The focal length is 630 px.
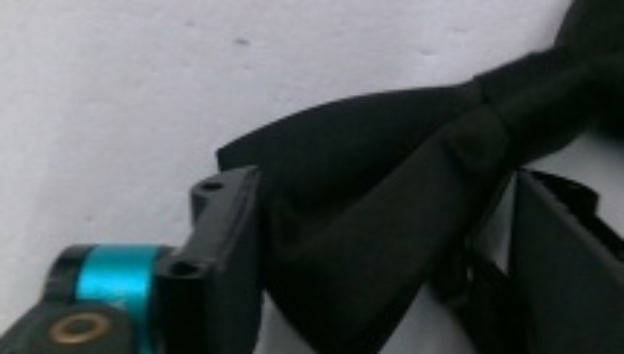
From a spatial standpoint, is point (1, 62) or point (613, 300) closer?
point (613, 300)

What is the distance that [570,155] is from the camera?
4.25 inches

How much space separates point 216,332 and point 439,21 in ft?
0.25

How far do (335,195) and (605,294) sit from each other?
0.04 meters

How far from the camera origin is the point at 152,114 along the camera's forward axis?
123 millimetres

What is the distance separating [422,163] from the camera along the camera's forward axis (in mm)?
85

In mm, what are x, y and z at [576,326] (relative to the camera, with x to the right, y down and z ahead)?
(32, 18, 75)

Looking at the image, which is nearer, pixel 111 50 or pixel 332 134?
pixel 332 134

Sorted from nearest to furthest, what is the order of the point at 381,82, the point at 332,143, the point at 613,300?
the point at 613,300 < the point at 332,143 < the point at 381,82

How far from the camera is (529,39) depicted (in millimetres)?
116

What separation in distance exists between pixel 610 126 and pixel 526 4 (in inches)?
1.09

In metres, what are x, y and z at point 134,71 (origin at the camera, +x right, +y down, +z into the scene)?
(-0.035, -0.021, 0.125)

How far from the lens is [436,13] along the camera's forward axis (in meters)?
0.12

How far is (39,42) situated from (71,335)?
83mm

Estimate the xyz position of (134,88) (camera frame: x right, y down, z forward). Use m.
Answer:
(-0.034, -0.017, 0.124)

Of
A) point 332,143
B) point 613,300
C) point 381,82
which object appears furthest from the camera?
point 381,82

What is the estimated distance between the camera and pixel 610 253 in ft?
0.23

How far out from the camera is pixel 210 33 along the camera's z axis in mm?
124

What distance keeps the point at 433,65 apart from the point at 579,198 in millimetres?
41

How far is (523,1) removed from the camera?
11.7 cm

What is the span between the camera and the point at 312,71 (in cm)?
12.0

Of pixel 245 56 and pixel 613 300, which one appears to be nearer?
pixel 613 300

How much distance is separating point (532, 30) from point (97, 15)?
85 mm
